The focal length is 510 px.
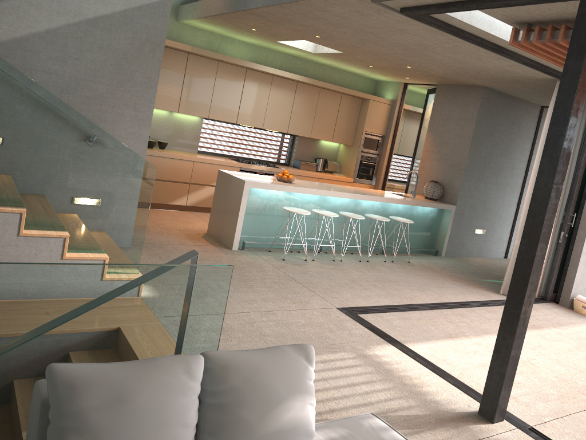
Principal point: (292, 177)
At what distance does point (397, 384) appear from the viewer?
144 inches

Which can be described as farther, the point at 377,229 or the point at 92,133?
the point at 377,229

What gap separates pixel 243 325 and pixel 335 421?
1.92m

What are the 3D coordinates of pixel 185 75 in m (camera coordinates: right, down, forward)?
(-1.69, -1.61, 7.96)

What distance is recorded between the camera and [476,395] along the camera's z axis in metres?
3.73

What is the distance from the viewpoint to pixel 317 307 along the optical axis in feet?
16.1

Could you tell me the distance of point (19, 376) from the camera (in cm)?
196

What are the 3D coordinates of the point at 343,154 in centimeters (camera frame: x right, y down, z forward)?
(102, -47, 1029)

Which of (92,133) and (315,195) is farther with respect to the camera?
(315,195)

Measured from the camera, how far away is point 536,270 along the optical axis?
330cm

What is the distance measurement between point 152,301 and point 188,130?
6617mm

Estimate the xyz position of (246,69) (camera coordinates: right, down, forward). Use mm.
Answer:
(-775, -1813, 8508)

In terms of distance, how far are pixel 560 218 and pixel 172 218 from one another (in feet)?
18.2

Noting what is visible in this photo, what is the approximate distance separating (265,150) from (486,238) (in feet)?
14.4

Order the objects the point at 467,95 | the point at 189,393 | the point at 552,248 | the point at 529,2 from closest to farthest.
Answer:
the point at 189,393 → the point at 529,2 → the point at 552,248 → the point at 467,95

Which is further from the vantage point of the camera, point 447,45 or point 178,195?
point 178,195

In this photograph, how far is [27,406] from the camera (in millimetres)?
1994

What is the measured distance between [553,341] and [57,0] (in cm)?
611

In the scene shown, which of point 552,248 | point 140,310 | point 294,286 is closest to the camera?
point 140,310

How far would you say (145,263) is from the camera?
5.23m

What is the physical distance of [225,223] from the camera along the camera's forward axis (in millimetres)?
6606

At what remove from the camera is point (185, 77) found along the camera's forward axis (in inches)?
313

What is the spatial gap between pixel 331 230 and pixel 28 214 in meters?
4.46
